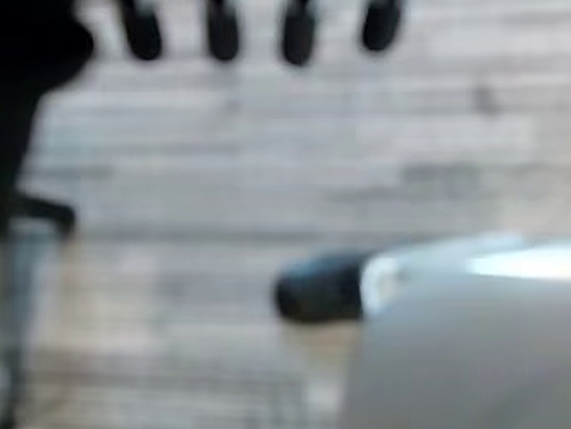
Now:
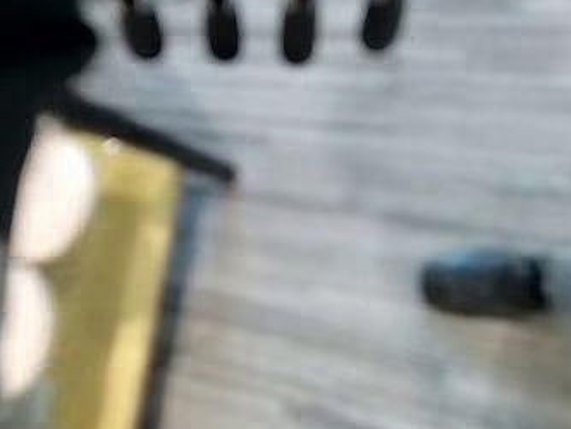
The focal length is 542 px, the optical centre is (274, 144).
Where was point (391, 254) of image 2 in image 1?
[243, 273]
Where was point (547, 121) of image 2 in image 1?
[374, 125]
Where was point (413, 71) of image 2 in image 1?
[250, 87]
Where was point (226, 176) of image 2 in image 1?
[65, 218]
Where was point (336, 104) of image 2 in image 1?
[174, 127]
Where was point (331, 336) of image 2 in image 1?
[190, 372]
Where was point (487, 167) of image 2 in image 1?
[326, 175]
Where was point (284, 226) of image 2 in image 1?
[131, 262]
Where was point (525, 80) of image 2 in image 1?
[351, 87]
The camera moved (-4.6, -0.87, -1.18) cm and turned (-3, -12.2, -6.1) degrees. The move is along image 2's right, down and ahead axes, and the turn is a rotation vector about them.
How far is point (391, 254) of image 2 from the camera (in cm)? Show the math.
Same point in image 1: (243, 273)
Lens distortion: small
Corrected for the turn = (243, 273) rotated by (3, 12.2, 6.1) degrees = (347, 246)
Disparity in x = 347 − 391 = -44 px
Pixels from centre = 347 − 274 = 73 px
Depth = (focal length × move right − pixels from centre × move ahead) ÷ disparity = (542 × (-4.6) − 73 × (-1.18)) ÷ (-44) = (-2493.2 − (-86.14)) ÷ (-44) = -2407.06 ÷ (-44) = 54.7 cm
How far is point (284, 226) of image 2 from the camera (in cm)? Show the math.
Same point in image 1: (131, 262)
Lens distortion: small
Corrected for the turn = (131, 262) rotated by (3, 12.2, 6.1) degrees = (241, 220)
Disparity in x = 241 − 284 = -43 px
Pixels from centre = 241 − 274 = -33 px
Depth = (focal length × move right − pixels from centre × move ahead) ÷ disparity = (542 × (-4.6) − (-33) × (-1.18)) ÷ (-43) = (-2493.2 − 38.94) ÷ (-43) = -2532.14 ÷ (-43) = 58.9 cm
